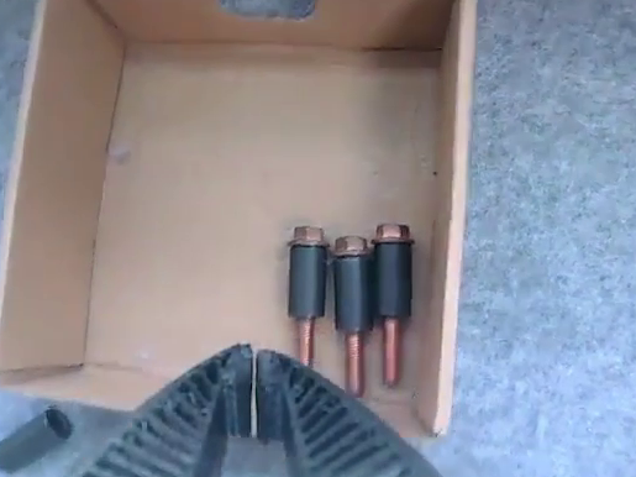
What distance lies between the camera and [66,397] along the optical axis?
0.235 m

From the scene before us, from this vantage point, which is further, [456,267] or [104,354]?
[104,354]

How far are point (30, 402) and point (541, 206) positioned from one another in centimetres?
28.9

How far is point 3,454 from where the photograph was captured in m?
0.284

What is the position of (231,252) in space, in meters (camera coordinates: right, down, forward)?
(-0.046, 0.008, 0.296)

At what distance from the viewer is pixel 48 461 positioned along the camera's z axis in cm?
29.8

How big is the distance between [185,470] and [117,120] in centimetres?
26.0

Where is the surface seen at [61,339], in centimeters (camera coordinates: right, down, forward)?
(-12.4, 4.9, 27.2)

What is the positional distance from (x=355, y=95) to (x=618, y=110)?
13.1 centimetres

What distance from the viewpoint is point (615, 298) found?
26.3 centimetres

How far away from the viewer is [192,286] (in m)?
0.296

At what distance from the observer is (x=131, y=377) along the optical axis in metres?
0.281

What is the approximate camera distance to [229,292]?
0.959ft

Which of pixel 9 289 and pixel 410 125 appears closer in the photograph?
pixel 9 289

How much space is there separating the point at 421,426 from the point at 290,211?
0.418ft

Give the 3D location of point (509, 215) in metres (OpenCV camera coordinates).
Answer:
(0.096, -0.011, 0.277)

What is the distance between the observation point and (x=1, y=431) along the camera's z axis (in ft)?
1.001

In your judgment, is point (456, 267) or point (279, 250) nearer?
point (456, 267)

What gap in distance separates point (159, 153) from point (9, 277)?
0.106 m

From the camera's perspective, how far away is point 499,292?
0.894 feet

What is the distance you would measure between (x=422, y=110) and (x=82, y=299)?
200mm
